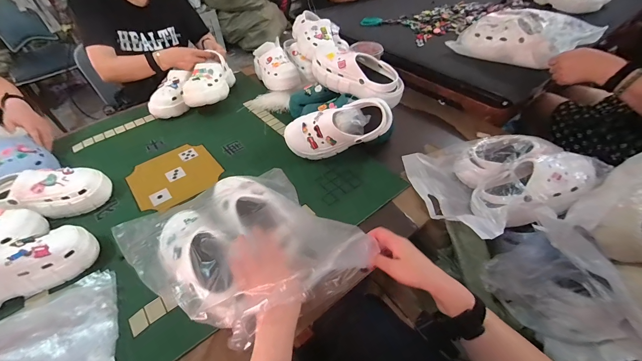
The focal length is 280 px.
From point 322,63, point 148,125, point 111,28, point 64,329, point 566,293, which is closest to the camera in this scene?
point 64,329

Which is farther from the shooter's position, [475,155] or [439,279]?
[475,155]

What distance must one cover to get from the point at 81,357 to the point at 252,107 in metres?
0.789

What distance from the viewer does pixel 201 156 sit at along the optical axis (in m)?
0.831

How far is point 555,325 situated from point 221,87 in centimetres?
112.9

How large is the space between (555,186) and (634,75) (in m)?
0.349

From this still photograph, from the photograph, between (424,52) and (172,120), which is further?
(424,52)

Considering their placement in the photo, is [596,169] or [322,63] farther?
[322,63]

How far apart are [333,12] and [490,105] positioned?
1.119 meters

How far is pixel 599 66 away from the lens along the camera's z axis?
73.9cm

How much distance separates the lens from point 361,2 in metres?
1.584

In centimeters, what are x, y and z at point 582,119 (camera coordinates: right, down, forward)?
(90.8, -21.2, 98.1)

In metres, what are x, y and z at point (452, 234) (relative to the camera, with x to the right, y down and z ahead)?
(0.311, 0.128, 0.666)

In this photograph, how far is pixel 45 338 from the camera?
0.488 m

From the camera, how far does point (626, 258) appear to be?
491 millimetres

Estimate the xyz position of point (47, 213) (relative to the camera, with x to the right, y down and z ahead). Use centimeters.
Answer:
(-64.9, 7.8, 67.0)

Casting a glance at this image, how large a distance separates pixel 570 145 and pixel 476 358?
95.5 centimetres

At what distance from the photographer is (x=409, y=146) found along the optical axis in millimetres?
1021

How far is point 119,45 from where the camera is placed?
1091 millimetres

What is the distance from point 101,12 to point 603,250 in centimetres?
159.8

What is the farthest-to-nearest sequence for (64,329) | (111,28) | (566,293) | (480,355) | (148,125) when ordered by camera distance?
(111,28) → (148,125) → (566,293) → (64,329) → (480,355)

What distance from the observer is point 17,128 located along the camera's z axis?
0.808m

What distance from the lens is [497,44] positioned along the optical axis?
3.139 feet
